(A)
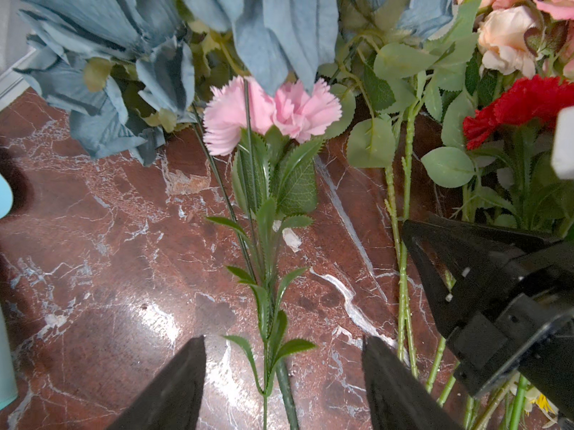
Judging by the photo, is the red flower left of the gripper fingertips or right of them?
Right
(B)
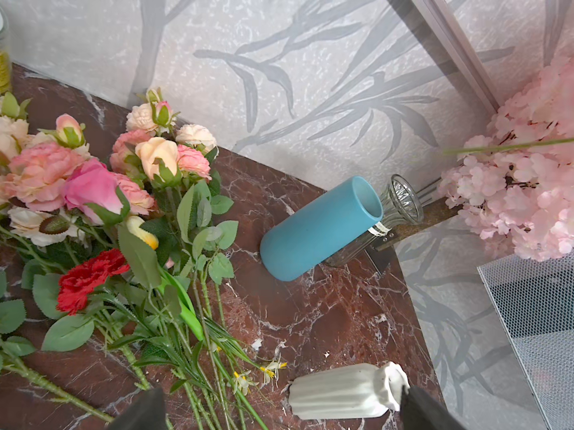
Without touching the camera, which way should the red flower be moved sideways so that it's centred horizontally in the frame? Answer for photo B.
Right
